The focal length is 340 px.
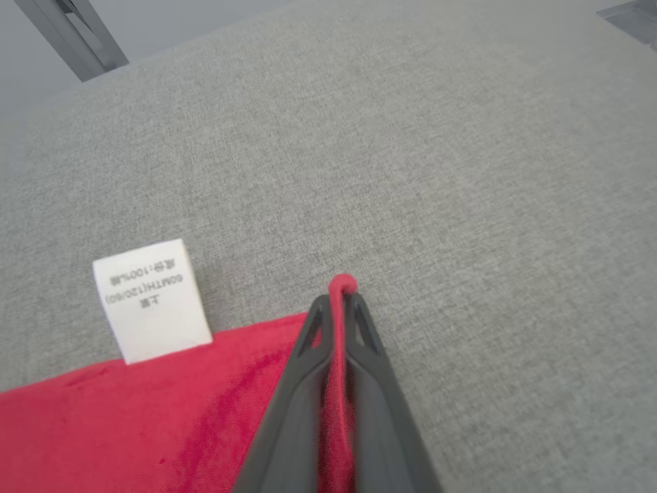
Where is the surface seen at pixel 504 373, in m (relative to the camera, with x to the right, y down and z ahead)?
(0.047, 0.034, 0.087)

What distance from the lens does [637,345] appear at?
88 millimetres

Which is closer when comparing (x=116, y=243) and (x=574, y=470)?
(x=574, y=470)

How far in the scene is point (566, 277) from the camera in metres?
0.099

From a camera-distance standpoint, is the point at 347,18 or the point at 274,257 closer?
the point at 274,257

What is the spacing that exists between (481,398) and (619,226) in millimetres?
75

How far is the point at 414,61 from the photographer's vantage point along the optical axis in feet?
0.550

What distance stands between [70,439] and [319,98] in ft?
0.514

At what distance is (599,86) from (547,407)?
0.140 m

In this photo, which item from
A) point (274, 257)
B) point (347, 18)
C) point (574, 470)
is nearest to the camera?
point (574, 470)

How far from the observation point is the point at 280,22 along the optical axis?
0.225 metres

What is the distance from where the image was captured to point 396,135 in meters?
0.139

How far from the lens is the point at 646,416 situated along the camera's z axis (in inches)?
3.09

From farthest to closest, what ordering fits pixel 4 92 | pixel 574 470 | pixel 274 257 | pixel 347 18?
1. pixel 4 92
2. pixel 347 18
3. pixel 274 257
4. pixel 574 470

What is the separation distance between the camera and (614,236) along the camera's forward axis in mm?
106

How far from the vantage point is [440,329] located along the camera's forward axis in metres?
0.095

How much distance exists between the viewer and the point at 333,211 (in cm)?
12.1

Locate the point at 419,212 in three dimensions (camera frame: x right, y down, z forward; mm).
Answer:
(31, -11, 117)

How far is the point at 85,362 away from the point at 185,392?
0.039 m

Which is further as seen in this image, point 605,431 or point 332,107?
point 332,107

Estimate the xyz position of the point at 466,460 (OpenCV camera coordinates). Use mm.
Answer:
(33, 52, 77)

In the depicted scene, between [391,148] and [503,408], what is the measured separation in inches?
3.83

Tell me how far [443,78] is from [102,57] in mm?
513
